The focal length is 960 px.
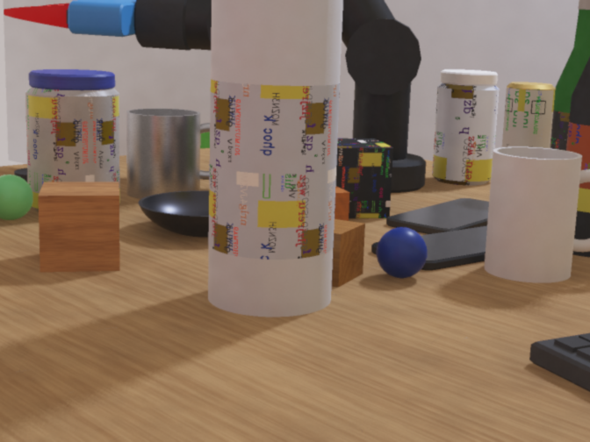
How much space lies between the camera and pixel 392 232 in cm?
73.7

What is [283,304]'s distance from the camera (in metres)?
0.644

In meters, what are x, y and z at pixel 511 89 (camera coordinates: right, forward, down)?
(0.235, 1.034, -0.143)

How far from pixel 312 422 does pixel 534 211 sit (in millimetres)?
329

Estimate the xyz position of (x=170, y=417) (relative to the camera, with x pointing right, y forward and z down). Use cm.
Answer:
(-6.2, 48.2, 9.9)

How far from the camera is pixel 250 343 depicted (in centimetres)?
59.2

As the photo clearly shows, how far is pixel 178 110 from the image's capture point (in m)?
1.075

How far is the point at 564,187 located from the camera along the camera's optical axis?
2.409ft

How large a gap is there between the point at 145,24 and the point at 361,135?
0.282 m

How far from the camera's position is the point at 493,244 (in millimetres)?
763

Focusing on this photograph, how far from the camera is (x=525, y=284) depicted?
741 mm

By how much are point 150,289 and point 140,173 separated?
1.123 feet

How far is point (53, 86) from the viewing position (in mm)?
903

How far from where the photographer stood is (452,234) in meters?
0.868

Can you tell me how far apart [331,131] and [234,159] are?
0.068 meters

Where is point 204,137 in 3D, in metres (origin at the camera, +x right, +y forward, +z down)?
(-0.223, 2.358, -0.206)

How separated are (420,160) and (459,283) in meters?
0.406
